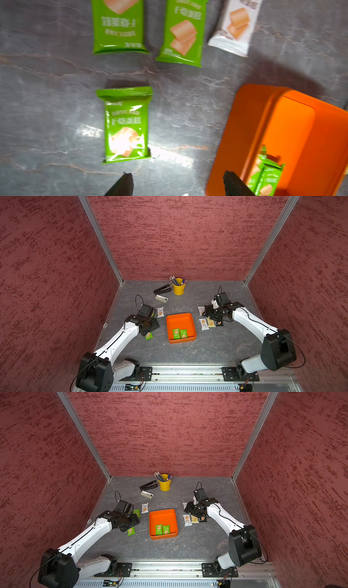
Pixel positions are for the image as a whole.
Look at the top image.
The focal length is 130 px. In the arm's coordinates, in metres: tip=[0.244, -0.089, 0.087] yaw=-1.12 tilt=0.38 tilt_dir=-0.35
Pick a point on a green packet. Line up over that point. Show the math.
Green packet: pixel (126, 126)
Where the gripper would land: (161, 132)
Gap right in the picture ≈ -0.041 m
Gap up in the picture ≈ 0.018 m
Picture right, in the arm's axes = (cos(yaw), sin(yaw)) = (cos(-1.12), sin(-1.12)) = (0.436, -0.900)
Picture up, in the arm's axes = (-sin(yaw), cos(yaw)) = (0.900, 0.436)
Move = gap right · picture right + gap up · picture up = -0.041 · (0.436, -0.900) + 0.018 · (0.900, 0.436) = (-0.002, 0.045) m
New position = tip + move = (0.244, -0.089) + (-0.002, 0.045) = (0.242, -0.044) m
Length of the move = √((-0.002)² + 0.045²) = 0.045 m
Lined up before moving (within 0.02 m)? 0.045 ≥ 0.02, so no
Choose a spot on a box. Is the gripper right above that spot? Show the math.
Box: pixel (245, 120)
Where the gripper would land: (161, 132)
Gap right in the picture ≈ 0.100 m
Gap up in the picture ≈ 0.017 m
Picture right, in the arm's axes = (cos(yaw), sin(yaw)) = (cos(-1.12), sin(-1.12)) = (0.436, -0.900)
Picture up, in the arm's axes = (-sin(yaw), cos(yaw)) = (0.900, 0.436)
Move = gap right · picture right + gap up · picture up = 0.100 · (0.436, -0.900) + 0.017 · (0.900, 0.436) = (0.059, -0.083) m
New position = tip + move = (0.244, -0.089) + (0.059, -0.083) = (0.303, -0.172) m
Length of the move = √(0.059² + (-0.083)²) = 0.102 m
Lined up (within 0.02 m)? 0.102 ≥ 0.02, so no
